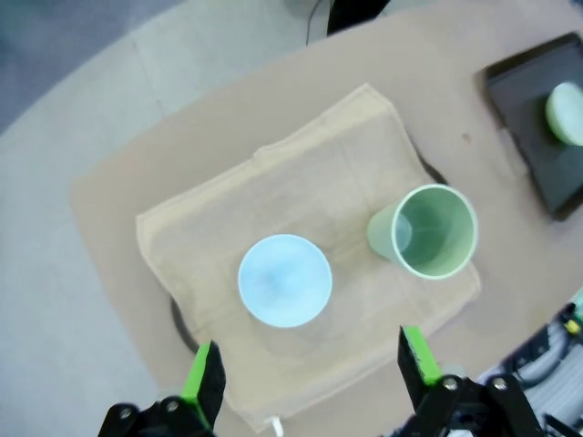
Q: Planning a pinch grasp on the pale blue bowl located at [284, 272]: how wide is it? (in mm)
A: Maybe 114 mm.
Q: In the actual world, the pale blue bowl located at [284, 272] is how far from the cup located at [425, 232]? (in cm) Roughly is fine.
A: That's roughly 18 cm.
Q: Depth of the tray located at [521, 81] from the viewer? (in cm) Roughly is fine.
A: It's about 40 cm away.
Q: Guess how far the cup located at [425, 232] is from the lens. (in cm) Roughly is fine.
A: About 38 cm.
